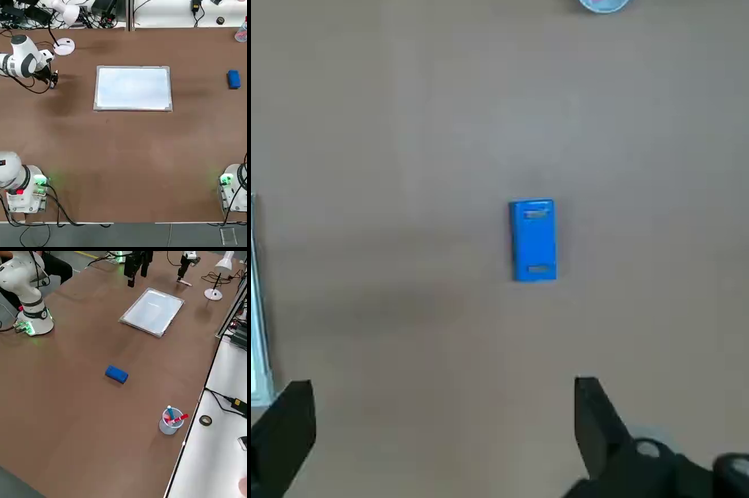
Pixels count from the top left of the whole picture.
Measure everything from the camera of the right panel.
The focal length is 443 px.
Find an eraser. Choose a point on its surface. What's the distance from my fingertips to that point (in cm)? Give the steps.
Where the fingertips would meet: pixel (448, 381), depth ≈ 15.6 cm
Eraser: pixel (533, 238), depth ≈ 58.0 cm
Forward = object depth - fingertip depth = 58.0 - 15.6 = 42.4 cm
Right of the fingertips ≈ 8.8 cm
Down from the fingertips ≈ -3.9 cm
Total distance = sqrt(forward^2 + right^2 + down^2) = sqrt(42.4^2 + 8.8^2 + (-3.9)^2) = 43.5 cm
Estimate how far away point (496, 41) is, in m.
0.578
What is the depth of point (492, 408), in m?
0.636
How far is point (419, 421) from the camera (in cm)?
63.6
